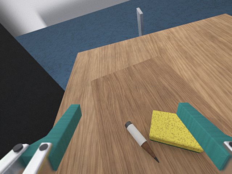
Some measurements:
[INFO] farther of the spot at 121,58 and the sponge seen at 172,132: The spot at 121,58.
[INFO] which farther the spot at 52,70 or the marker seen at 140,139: The spot at 52,70.
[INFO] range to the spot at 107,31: 248.6 cm.
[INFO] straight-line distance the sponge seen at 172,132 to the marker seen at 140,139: 6.6 cm.
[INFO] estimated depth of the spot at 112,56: 49.8 cm.
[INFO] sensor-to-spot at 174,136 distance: 21.3 cm.
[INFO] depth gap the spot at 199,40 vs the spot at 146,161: 19.9 cm.
